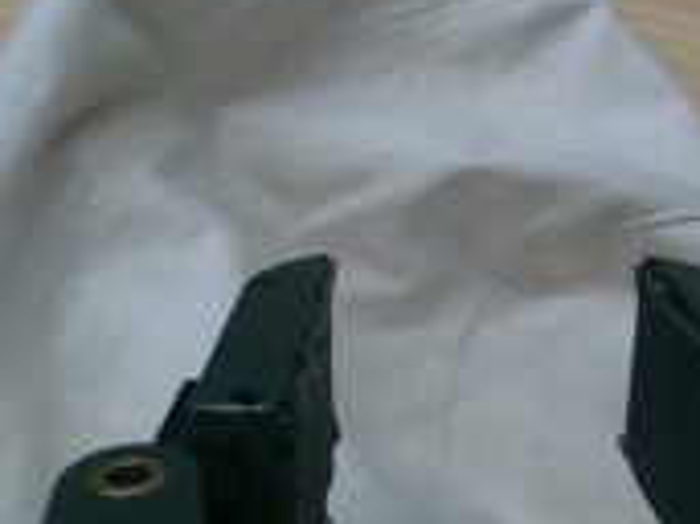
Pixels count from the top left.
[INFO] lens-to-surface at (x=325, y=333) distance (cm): 9.2
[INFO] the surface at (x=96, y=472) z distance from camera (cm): 7.0
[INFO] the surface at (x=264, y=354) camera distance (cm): 8.1
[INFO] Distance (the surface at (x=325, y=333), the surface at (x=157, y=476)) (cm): 2.7
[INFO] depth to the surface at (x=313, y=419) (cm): 8.3
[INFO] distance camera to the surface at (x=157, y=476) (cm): 7.0
